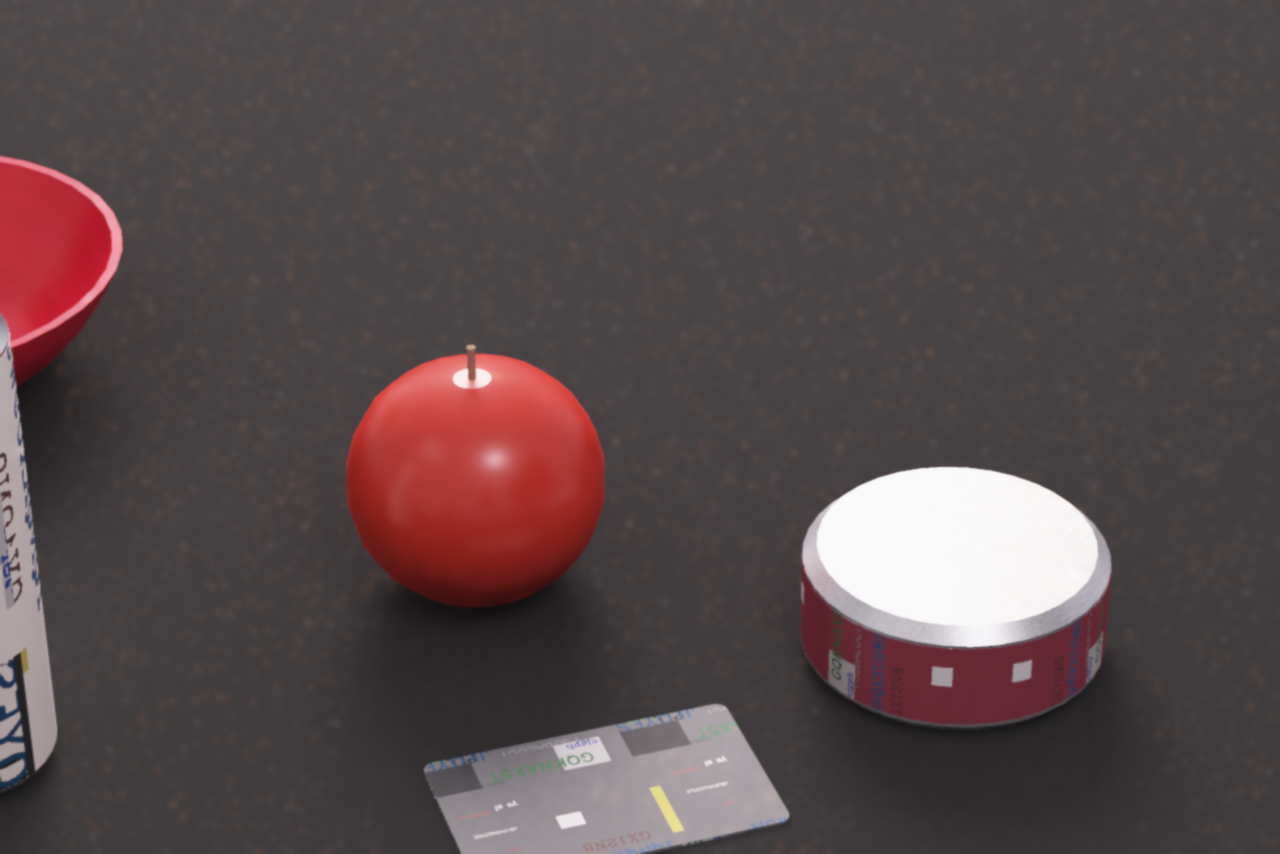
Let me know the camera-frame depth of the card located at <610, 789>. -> 0.921 m
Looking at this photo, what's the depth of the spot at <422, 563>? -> 0.962 m
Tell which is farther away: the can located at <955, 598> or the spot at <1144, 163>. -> the spot at <1144, 163>
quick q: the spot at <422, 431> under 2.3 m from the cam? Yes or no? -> yes
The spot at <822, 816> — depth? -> 0.912 m
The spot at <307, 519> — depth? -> 1.032 m
